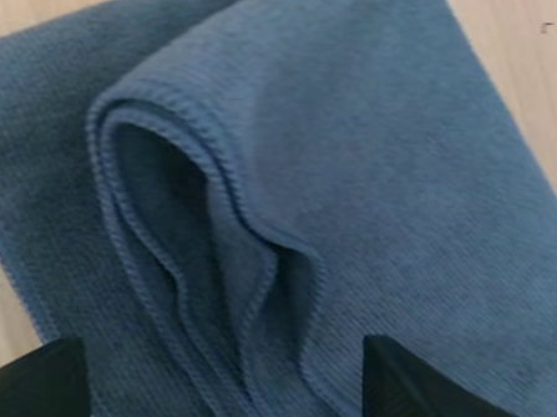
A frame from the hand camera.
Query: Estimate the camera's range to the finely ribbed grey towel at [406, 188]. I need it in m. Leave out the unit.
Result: 0.169
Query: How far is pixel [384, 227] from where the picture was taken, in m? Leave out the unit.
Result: 0.164
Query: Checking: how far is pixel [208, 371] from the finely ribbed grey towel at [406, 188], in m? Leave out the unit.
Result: 0.090
